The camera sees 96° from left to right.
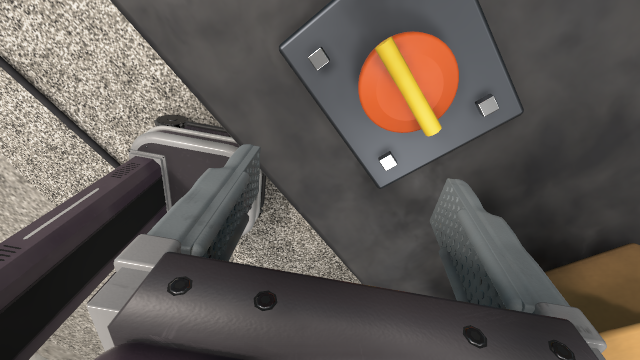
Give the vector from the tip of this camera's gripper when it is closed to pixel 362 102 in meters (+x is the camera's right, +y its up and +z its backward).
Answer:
(0.015, 0.058, -0.055)

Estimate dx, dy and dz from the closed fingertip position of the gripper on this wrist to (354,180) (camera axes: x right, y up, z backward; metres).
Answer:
(0.018, 0.002, -0.125)

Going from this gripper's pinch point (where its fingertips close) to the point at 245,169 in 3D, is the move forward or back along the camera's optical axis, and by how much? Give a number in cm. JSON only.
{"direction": "back", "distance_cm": 2.8}

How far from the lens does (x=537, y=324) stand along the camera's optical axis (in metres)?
0.06

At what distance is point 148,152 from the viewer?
38.88 inches

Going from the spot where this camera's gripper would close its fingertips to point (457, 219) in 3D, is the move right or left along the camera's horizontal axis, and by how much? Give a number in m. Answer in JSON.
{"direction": "right", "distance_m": 0.045}

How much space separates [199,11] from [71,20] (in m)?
1.23

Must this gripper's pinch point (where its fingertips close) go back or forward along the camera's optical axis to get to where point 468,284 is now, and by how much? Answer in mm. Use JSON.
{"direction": "back", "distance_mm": 43}

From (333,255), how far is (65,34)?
1424 mm

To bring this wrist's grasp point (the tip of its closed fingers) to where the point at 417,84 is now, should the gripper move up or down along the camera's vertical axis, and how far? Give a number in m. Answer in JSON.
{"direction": "up", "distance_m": 0.065}

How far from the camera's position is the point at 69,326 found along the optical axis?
2043mm

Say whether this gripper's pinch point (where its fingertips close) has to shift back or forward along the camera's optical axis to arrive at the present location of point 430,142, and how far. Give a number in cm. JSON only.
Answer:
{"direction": "forward", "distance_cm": 8.7}

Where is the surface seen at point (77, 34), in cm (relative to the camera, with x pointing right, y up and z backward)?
(-88.9, 53.3, -105.7)

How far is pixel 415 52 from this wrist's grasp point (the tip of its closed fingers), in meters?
0.10

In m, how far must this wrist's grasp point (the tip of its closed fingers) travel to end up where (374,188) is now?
0.13

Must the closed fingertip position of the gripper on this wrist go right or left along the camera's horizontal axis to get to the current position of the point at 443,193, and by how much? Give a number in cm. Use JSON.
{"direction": "right", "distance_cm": 4.7}

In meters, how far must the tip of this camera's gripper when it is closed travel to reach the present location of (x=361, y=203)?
0.14

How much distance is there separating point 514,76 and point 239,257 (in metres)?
1.53

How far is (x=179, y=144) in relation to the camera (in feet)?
3.16

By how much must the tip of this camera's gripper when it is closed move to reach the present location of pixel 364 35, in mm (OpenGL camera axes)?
(17, 106, -53)
